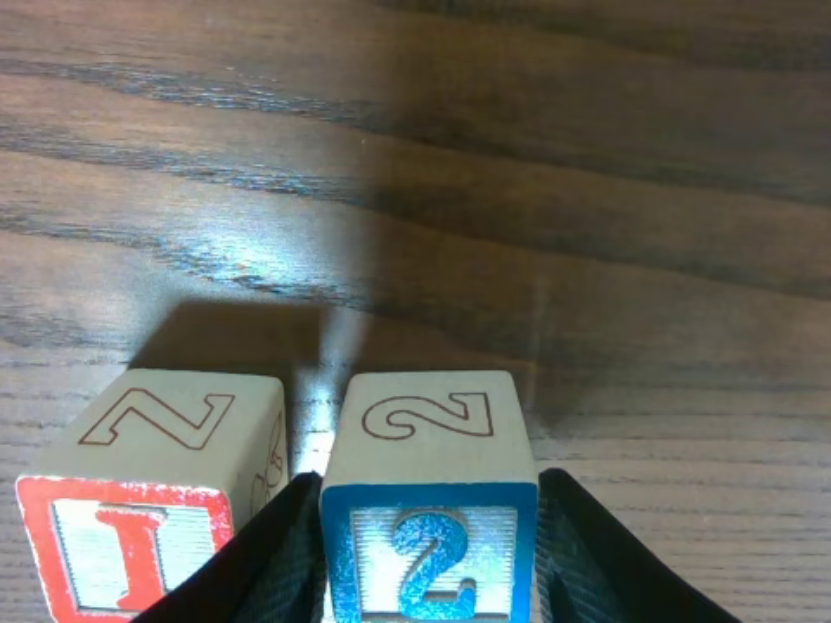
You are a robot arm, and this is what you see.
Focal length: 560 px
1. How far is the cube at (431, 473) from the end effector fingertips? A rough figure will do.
2 cm
